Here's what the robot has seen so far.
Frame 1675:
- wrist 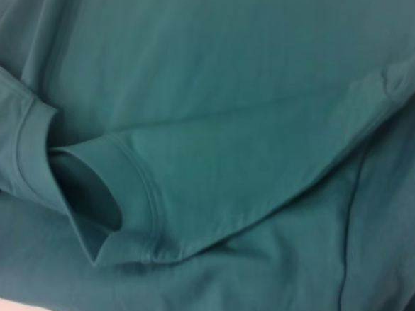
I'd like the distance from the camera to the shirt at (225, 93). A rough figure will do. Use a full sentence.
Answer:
In this image, the depth of the shirt at (225, 93) is roughly 27 cm.
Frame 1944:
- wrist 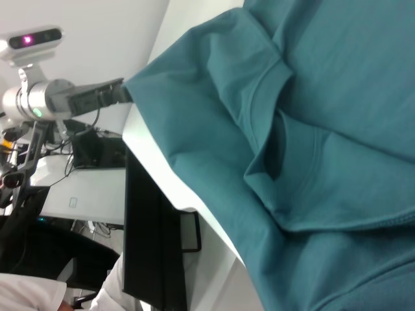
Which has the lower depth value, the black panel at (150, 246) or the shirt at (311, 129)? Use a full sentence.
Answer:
Checking the black panel at (150, 246) against the shirt at (311, 129), the one with less depth is the shirt.
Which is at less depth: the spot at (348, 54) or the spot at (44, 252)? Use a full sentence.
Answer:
Of the spot at (348, 54) and the spot at (44, 252), the camera is closer to the spot at (348, 54).
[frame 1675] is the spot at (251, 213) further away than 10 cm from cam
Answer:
yes
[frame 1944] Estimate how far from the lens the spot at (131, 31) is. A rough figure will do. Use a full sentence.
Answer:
The depth at the spot at (131, 31) is 84 cm.
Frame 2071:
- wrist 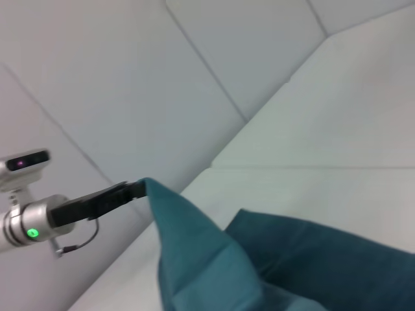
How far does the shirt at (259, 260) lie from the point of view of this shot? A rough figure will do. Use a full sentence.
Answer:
The shirt at (259, 260) lies at roughly 54 cm from the camera.
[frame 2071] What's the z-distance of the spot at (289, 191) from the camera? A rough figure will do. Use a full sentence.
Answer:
The range from the camera to the spot at (289, 191) is 66 cm.
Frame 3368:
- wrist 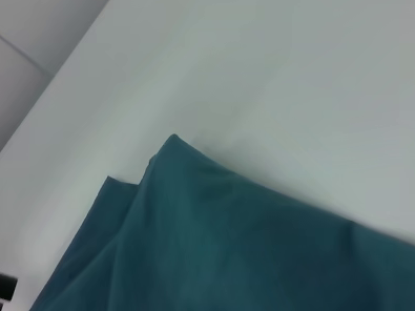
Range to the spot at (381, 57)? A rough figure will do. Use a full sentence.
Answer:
Relative to the camera, the spot at (381, 57) sits at a depth of 39 cm.
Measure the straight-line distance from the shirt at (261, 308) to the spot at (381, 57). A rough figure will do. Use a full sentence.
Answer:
As the crow flies, the shirt at (261, 308) to the spot at (381, 57) is 17 cm.
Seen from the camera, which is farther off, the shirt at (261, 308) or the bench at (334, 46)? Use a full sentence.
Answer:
Ranking the shirt at (261, 308) and the bench at (334, 46) by depth, the farther comes out as the bench.
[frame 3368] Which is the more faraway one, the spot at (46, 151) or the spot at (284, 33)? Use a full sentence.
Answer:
Of the spot at (46, 151) and the spot at (284, 33), the one farther from the camera is the spot at (46, 151).
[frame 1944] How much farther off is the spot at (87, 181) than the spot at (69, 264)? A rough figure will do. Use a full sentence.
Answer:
The front-to-back separation from the spot at (69, 264) back to the spot at (87, 181) is 42 cm.
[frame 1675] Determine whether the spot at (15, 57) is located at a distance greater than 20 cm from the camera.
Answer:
yes
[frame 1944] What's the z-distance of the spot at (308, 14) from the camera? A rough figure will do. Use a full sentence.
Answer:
The spot at (308, 14) has a depth from the camera of 38 cm.
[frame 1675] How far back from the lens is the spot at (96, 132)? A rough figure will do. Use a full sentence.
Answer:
The spot at (96, 132) appears at a camera distance of 32 cm.
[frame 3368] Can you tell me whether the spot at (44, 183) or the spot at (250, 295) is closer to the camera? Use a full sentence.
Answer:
Depth-wise, of the spot at (44, 183) and the spot at (250, 295), the nearer is the spot at (250, 295).
